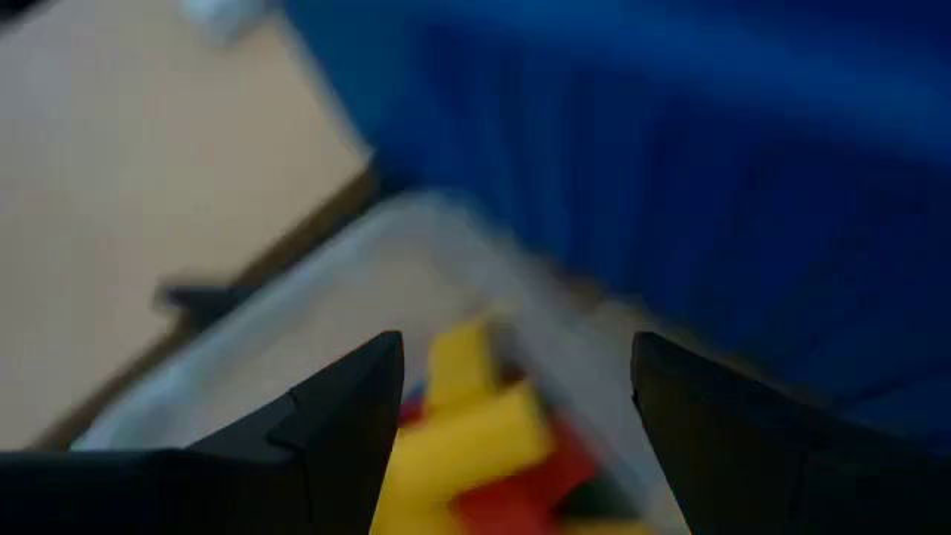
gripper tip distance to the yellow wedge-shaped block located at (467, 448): 0.091 m
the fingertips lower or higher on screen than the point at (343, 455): higher
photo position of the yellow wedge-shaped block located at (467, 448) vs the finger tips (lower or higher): lower
